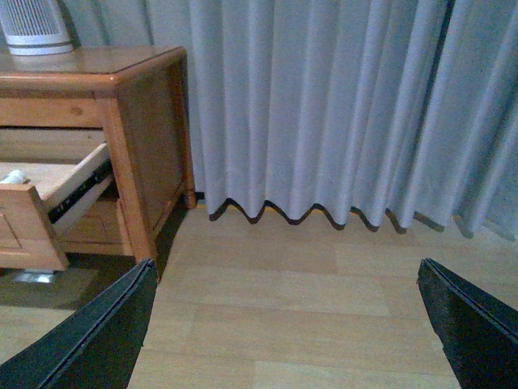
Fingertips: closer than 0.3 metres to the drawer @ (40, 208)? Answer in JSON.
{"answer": false}

